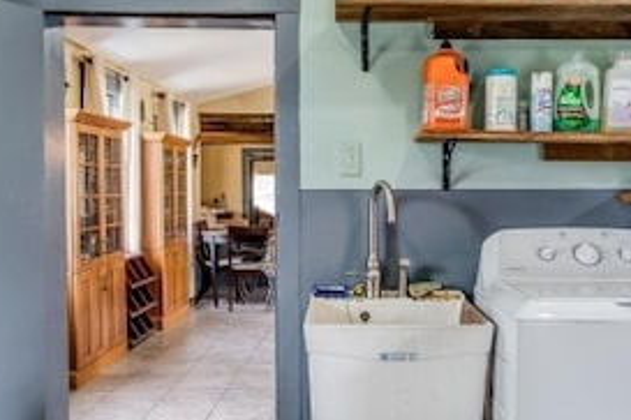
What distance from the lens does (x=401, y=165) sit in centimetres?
246

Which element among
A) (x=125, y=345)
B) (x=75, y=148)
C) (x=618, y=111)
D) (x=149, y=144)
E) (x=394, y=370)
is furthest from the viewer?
(x=149, y=144)

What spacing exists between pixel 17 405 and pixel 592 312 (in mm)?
1789

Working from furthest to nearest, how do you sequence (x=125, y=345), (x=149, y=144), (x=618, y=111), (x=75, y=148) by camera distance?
(x=149, y=144) > (x=125, y=345) > (x=75, y=148) > (x=618, y=111)

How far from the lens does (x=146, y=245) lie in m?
6.60

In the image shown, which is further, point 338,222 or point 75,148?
point 75,148

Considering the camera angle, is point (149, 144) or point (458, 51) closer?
point (458, 51)

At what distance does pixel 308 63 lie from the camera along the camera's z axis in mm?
2467

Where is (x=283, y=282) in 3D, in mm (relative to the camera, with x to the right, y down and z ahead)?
(-102, 243, 2511)

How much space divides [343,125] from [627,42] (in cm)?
99

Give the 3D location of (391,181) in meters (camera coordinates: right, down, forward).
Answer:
(0.26, -0.10, 2.46)

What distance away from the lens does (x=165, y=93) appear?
25.1 feet

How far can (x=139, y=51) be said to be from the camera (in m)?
5.76

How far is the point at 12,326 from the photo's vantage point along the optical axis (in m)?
2.41

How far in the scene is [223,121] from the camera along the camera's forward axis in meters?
9.75

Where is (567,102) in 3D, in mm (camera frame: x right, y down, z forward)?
(787, -336, 2236)

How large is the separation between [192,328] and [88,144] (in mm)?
2195

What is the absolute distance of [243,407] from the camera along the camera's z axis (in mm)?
4073

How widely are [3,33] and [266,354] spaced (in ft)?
11.4

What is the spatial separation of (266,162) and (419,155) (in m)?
8.66

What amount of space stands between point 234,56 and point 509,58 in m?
4.78

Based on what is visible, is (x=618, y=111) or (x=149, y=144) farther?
(x=149, y=144)

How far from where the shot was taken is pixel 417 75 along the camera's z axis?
96.0 inches
